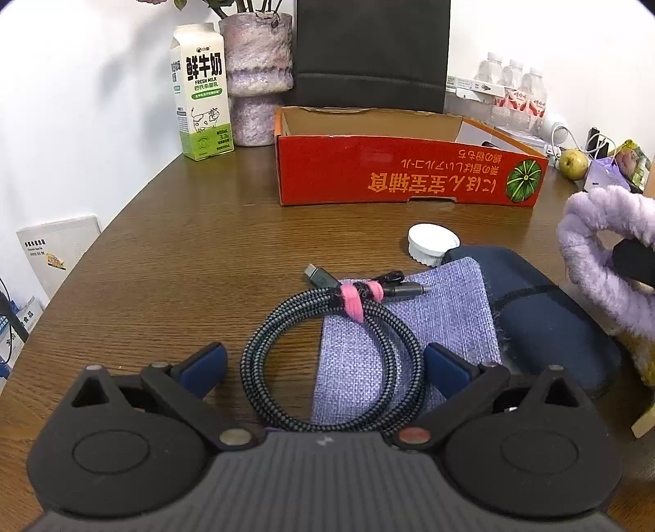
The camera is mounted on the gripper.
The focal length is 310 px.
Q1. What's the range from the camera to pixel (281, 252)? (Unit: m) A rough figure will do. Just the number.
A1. 0.23

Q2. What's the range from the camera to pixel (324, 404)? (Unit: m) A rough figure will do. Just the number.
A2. 0.13

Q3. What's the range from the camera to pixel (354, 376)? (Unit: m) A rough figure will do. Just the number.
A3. 0.14

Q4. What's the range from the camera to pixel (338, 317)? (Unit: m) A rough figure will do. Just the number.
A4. 0.17

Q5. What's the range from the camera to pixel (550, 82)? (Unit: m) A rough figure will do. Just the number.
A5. 0.48

